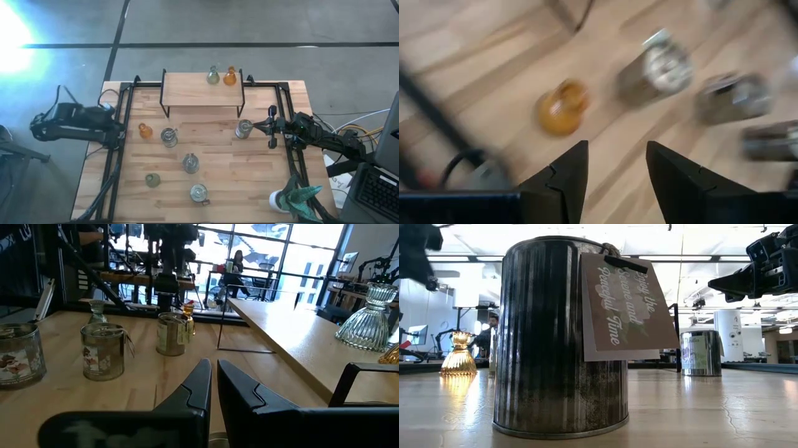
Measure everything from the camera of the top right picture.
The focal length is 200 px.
Question: Check: the amber holder located at (562,107) lies to the left of the end effector? Write 1 for yes and 0 for no.
Answer: 1

Question: What is the projected distance from the fingertips to the amber holder located at (562,107) along the approach direction? Use cm. Round it.
Answer: Approx. 12 cm.

